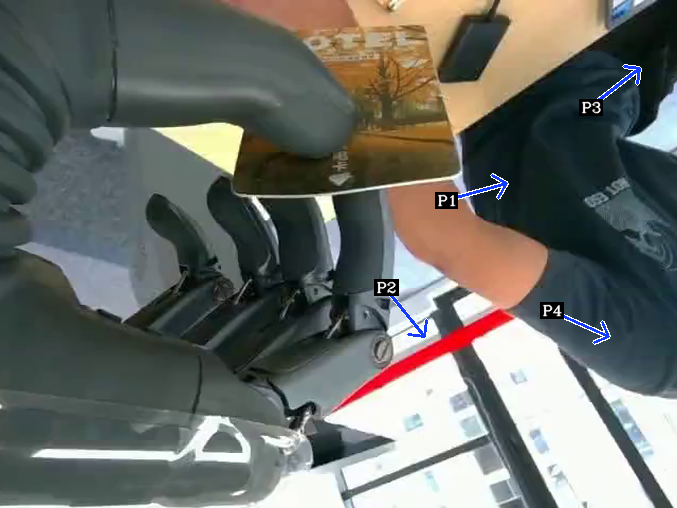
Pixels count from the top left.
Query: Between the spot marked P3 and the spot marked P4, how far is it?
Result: 45.2 cm
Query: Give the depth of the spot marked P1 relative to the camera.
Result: 63.8 cm
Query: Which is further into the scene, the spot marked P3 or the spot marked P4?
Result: The spot marked P3
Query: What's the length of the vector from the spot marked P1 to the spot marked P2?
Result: 285.2 cm
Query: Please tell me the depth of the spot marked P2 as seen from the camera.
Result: 337.6 cm
